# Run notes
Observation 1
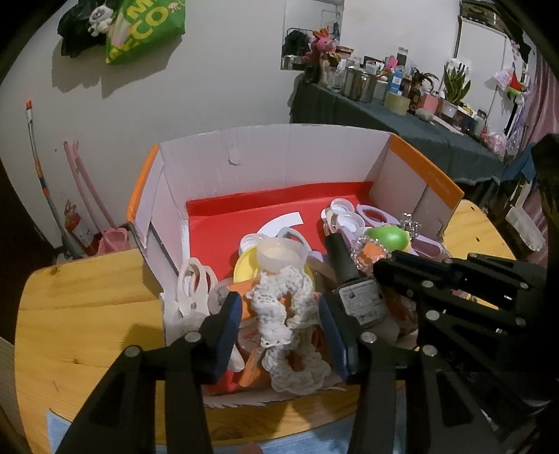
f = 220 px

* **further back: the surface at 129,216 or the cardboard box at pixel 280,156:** cardboard box at pixel 280,156
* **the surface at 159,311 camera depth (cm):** 18.3
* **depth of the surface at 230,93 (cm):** 79.2
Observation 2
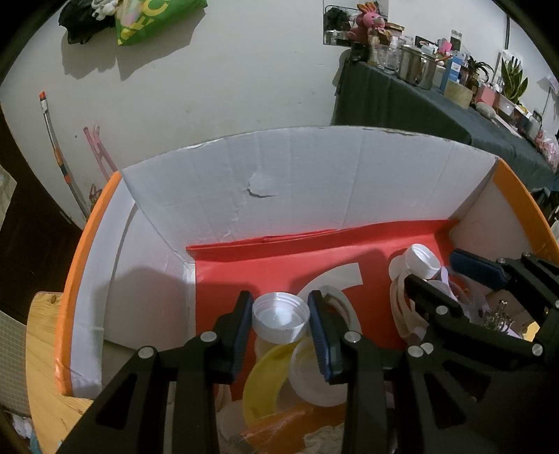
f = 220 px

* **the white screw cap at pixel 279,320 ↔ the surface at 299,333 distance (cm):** 1.3
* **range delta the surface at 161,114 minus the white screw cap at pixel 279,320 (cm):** 59.8
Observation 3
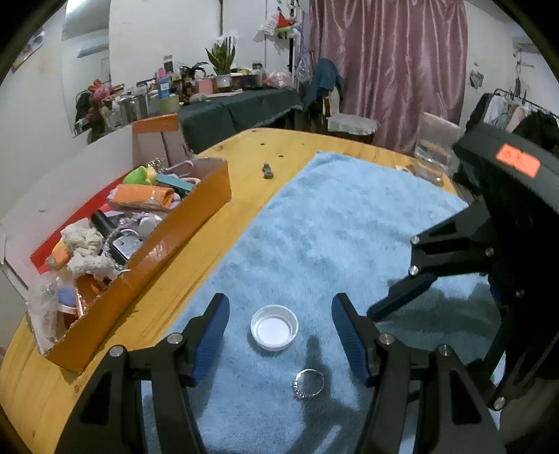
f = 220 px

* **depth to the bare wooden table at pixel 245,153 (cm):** 39.4
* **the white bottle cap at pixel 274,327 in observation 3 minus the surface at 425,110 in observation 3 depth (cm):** -147.0
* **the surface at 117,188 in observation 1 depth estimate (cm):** 90.9
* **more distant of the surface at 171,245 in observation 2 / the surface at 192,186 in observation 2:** surface at 171,245 in observation 2
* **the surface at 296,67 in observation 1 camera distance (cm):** 77.8
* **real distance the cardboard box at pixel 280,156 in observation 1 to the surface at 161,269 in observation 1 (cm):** 16.7
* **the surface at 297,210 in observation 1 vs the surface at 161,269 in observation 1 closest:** surface at 161,269 in observation 1
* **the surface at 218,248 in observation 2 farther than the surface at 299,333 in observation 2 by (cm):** 4.9
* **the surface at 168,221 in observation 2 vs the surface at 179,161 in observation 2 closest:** surface at 179,161 in observation 2
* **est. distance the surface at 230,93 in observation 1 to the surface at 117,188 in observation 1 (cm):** 78.4
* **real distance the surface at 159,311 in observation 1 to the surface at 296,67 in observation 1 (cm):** 110.9
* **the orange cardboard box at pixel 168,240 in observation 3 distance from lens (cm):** 17.7
